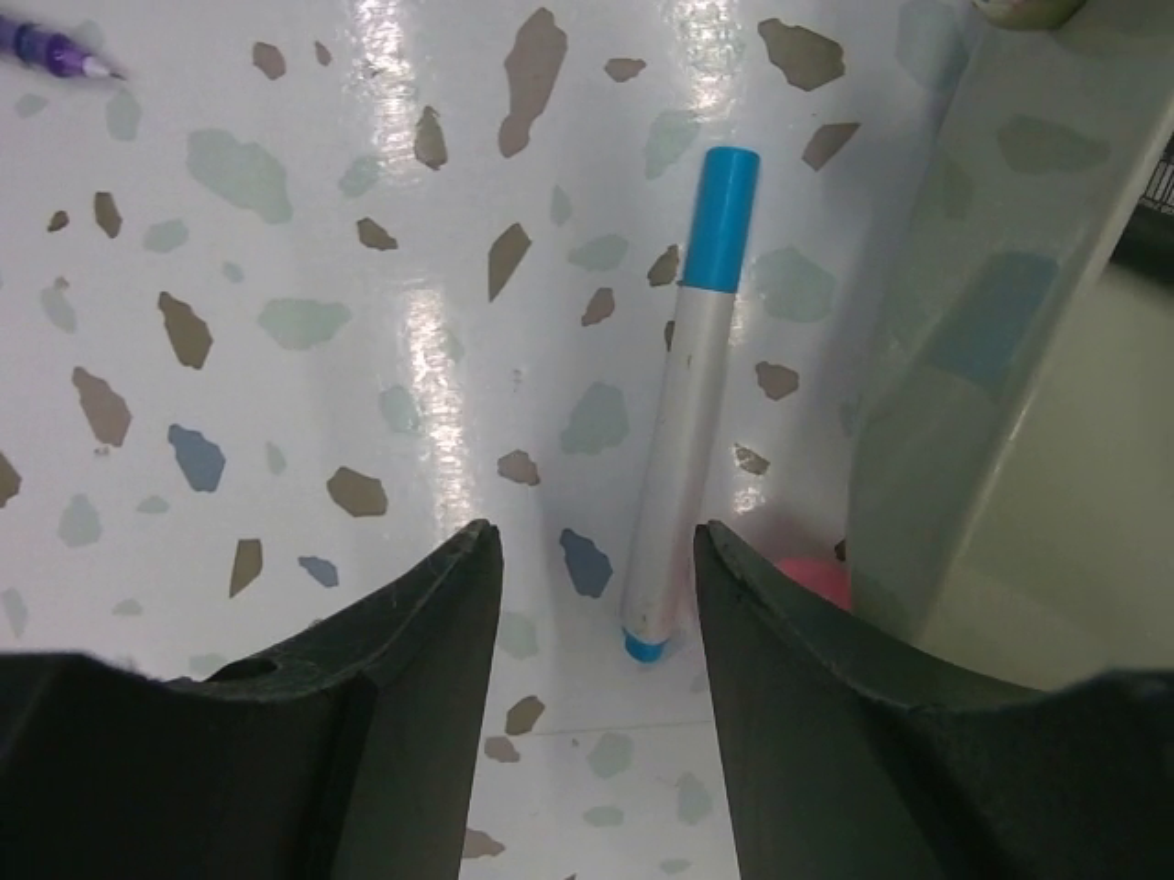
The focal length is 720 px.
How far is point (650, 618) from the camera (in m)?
0.189
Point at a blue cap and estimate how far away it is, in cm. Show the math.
Pixel: (723, 209)
Opposite edges: (709, 288), (735, 149)
Span in pixels = √((735 − 709)² + (288 − 149)²) = 141 px
Physical span ≈ 3.0 cm
Distance = focal length × physical span ÷ span in pixels = 720 × 3.0 ÷ 141 = 15.3 cm
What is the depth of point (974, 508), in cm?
9.5
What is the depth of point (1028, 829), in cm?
4.0
